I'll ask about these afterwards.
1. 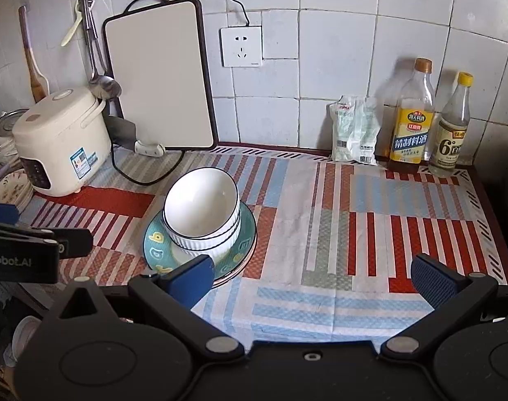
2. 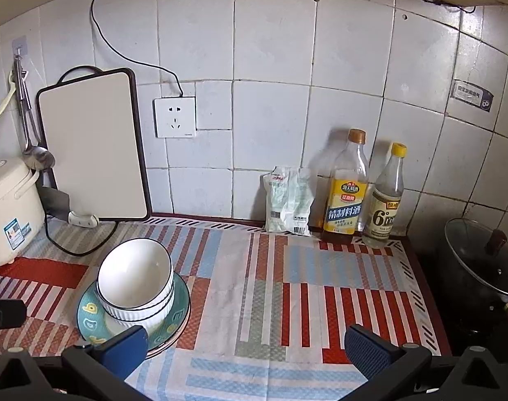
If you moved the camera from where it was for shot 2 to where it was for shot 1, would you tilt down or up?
down
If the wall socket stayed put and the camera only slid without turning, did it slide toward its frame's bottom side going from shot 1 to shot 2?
no
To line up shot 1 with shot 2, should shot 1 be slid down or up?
down
